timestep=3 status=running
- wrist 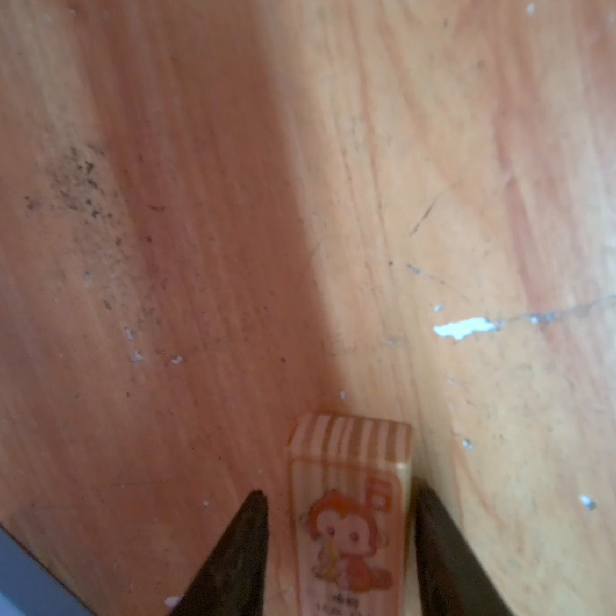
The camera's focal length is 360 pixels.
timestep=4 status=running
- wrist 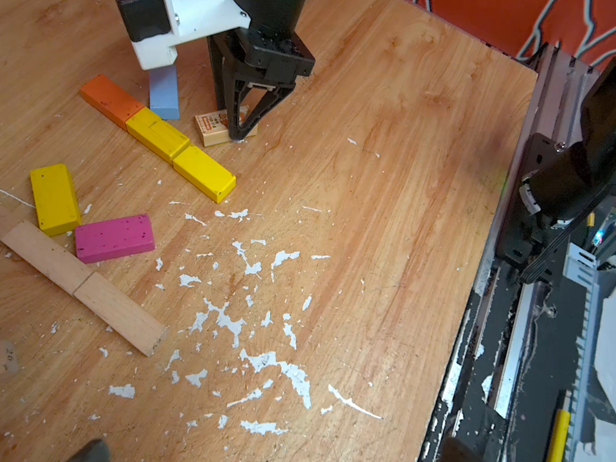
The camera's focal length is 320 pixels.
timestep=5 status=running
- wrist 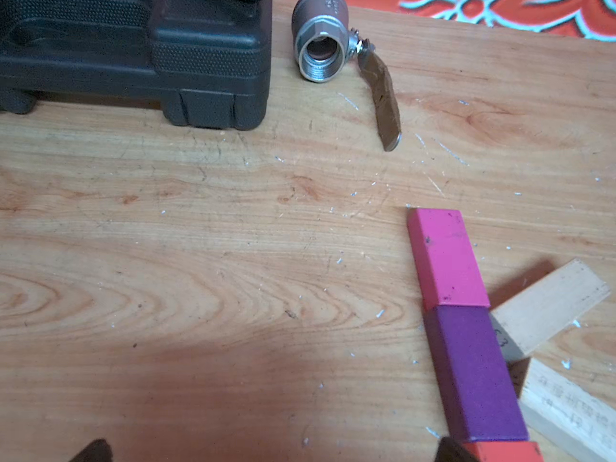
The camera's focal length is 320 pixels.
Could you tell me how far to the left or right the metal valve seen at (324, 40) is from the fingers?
Roughly 41 millimeters to the right for the metal valve seen at (324, 40).
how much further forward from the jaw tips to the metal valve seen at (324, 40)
249 millimeters.
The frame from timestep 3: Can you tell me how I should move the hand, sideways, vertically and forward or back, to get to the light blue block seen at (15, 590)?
129 millimeters to the left, 70 millimeters down and 17 millimeters forward.
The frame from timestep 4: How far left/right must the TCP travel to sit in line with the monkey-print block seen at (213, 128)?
For the monkey-print block seen at (213, 128): 63 millimeters to the left.
